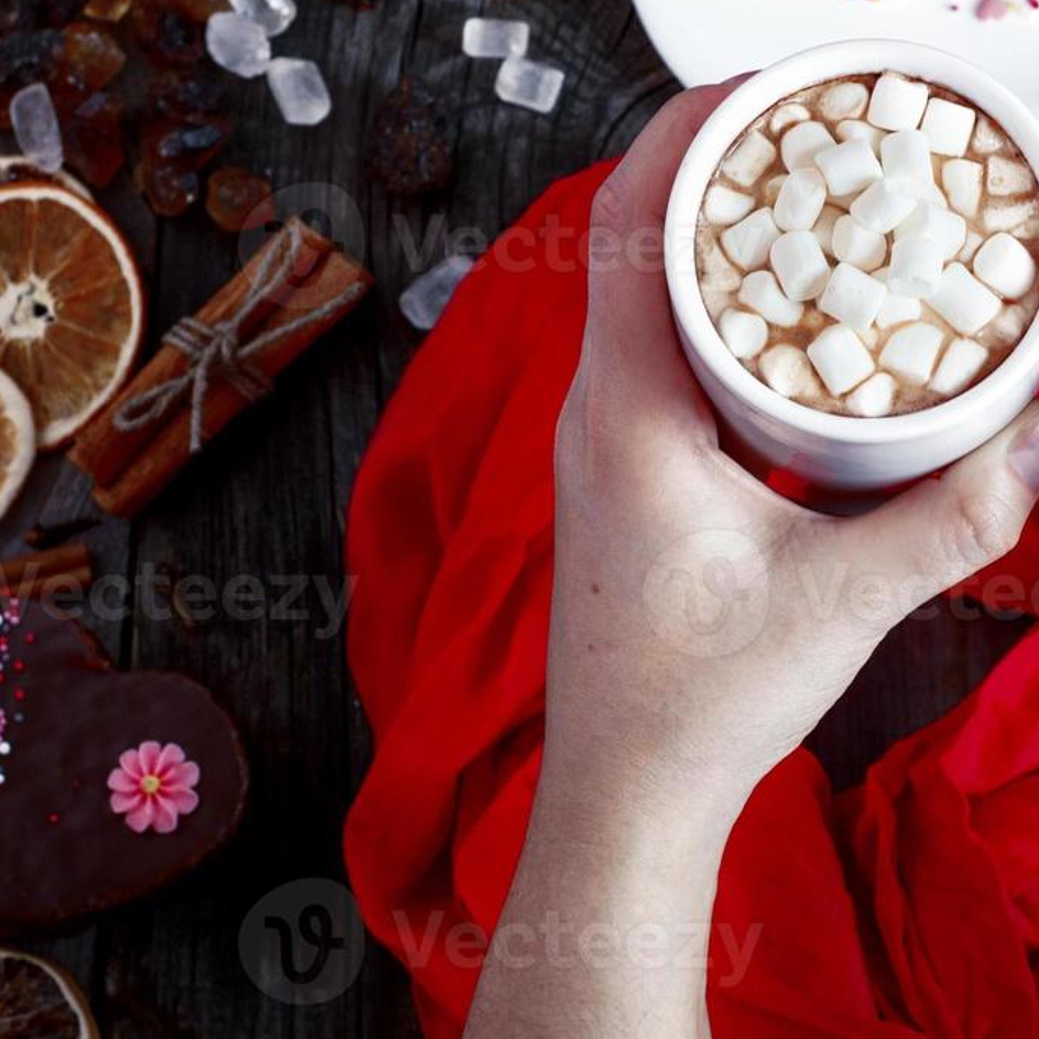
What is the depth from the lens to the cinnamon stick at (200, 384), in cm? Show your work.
Opposite edges: (93, 499), (347, 254)
Physical size across the line of sight ≈ 8.9 cm
Size in pixels = √((347 - 93)² + (499 - 254)²) = 353 px
Focal length ≈ 2960 px
Distance from the camera = focal length · physical size / size in pixels = 2960 · 8.9 / 353 = 74.6 cm
